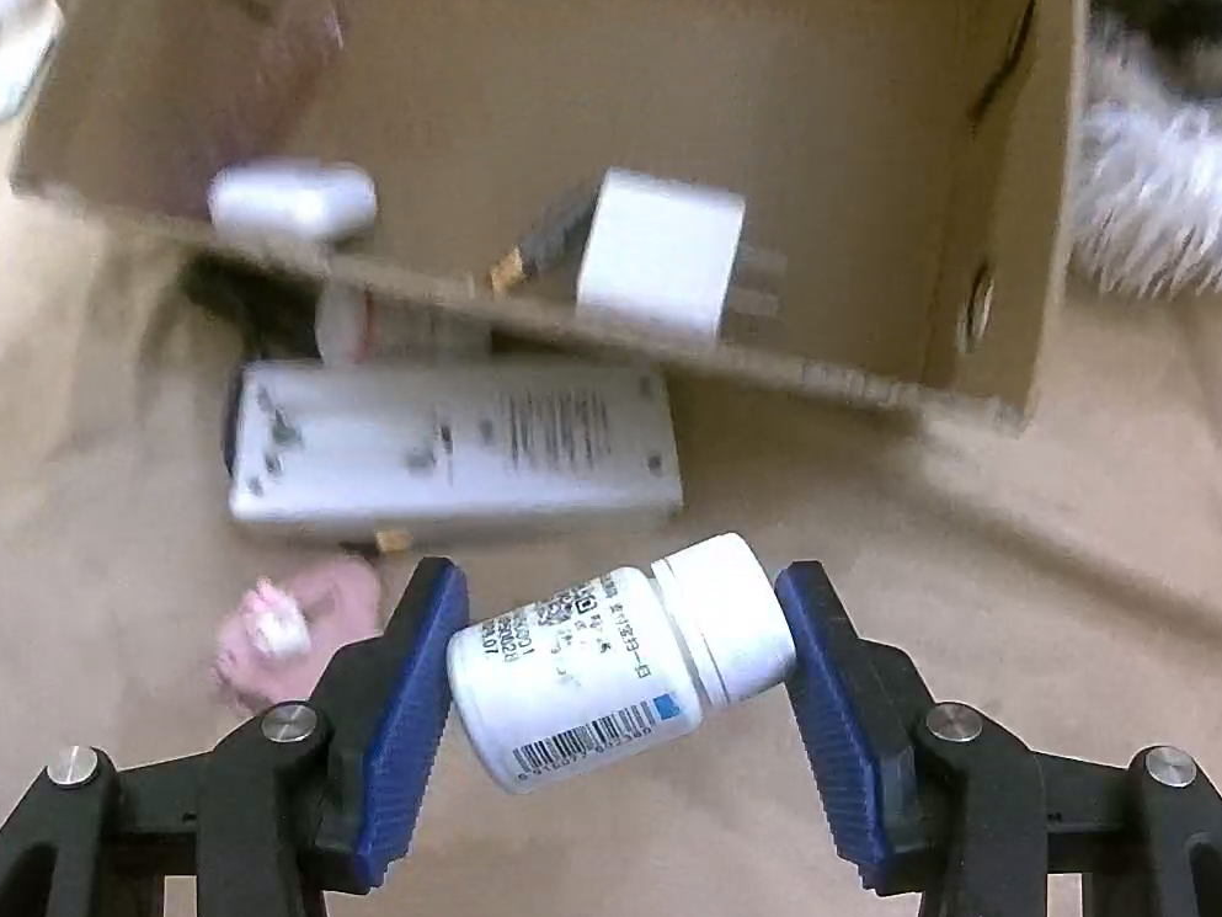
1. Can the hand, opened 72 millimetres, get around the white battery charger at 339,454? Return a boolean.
True
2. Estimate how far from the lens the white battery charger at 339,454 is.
Roughly 7.5 inches.
